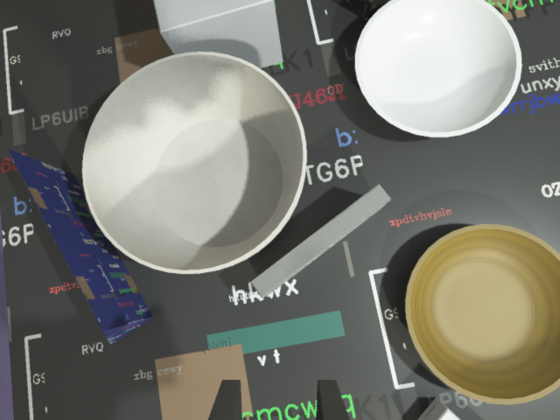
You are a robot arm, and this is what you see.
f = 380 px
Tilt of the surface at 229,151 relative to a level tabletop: 0 degrees
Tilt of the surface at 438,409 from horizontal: 90 degrees
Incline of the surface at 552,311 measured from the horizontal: 40 degrees
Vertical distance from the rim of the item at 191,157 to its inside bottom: 2.3 inches
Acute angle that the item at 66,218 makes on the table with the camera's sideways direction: 57 degrees
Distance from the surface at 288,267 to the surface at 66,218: 5.6 inches
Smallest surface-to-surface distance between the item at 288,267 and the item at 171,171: 0.5 inches
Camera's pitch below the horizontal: 80 degrees
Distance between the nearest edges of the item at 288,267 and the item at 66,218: 3.1 inches
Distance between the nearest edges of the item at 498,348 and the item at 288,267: 1.5 inches
